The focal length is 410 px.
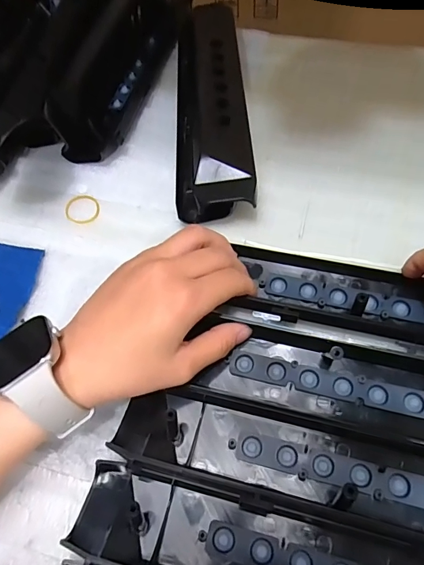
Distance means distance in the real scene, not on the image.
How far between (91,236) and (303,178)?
190 millimetres

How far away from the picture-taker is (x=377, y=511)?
0.780 feet

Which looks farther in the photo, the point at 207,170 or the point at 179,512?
the point at 207,170

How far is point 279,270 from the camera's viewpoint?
31.6cm

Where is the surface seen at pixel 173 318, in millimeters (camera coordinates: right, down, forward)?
(-21, 20, 230)

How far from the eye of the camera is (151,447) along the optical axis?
0.258m

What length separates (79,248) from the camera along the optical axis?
343mm

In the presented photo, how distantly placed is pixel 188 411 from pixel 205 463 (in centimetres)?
3.3

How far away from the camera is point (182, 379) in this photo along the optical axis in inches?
9.78

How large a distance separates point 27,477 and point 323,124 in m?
0.378

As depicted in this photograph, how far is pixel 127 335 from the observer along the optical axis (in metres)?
0.231

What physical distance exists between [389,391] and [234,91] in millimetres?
277

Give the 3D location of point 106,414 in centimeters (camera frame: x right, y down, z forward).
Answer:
(-7.0, 8.8, 27.8)

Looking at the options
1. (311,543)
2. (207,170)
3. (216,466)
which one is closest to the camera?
(311,543)

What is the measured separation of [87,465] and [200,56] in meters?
0.356

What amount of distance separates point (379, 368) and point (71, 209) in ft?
0.904

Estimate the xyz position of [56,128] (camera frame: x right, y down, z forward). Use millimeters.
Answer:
(-133, -132, 354)

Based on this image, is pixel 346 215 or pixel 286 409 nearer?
pixel 286 409

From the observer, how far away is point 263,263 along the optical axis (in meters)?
0.321

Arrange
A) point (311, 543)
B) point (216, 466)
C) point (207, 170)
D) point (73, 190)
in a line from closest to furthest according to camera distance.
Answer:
point (311, 543) → point (216, 466) → point (207, 170) → point (73, 190)

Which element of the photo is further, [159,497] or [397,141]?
[397,141]

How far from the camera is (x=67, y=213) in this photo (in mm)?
357

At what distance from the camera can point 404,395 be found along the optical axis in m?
0.266
